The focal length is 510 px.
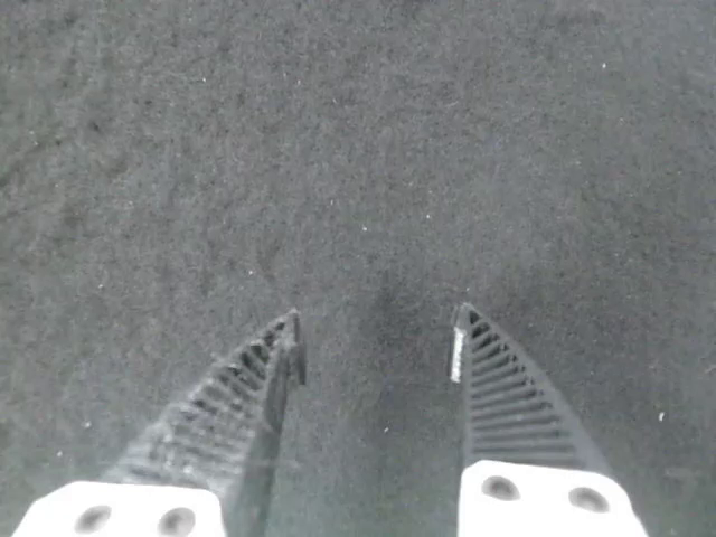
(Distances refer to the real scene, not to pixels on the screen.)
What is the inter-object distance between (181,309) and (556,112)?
0.458ft

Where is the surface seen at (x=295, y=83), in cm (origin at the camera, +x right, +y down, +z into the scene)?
(-1.9, -6.1, 17.3)

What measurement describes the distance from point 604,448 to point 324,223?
11.0 centimetres

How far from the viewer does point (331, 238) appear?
16.3 centimetres

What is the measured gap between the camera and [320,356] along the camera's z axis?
0.156 m

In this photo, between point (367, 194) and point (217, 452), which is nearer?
point (217, 452)

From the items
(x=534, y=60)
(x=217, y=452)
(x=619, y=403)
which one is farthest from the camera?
(x=534, y=60)

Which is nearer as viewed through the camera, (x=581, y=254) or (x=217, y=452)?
(x=217, y=452)

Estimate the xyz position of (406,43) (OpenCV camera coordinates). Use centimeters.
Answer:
(1.9, -7.6, 17.7)

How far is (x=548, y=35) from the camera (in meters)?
0.179

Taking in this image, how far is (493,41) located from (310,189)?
8.3 centimetres

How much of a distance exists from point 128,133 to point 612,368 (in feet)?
0.567

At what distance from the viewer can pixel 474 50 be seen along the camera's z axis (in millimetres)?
177

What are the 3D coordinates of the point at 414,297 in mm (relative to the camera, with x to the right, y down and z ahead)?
(20, 11, 161)

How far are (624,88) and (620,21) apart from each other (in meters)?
0.026

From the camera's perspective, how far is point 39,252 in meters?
0.161

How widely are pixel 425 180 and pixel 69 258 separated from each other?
116mm

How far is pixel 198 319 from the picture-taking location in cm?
15.8

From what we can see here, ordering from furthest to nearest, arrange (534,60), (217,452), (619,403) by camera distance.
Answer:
(534,60)
(619,403)
(217,452)

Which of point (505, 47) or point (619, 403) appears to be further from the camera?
point (505, 47)

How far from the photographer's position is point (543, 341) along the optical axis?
0.159m

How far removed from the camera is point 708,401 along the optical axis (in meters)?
0.157

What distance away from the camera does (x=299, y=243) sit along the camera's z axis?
0.534 ft
